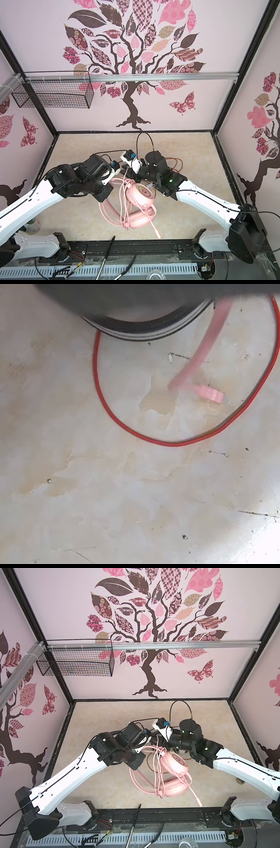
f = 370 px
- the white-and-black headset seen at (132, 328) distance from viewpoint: 11.5 in
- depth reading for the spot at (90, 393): 12.8 in
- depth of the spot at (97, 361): 12.9 in
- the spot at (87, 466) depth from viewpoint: 12.5 in
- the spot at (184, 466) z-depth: 12.4 in
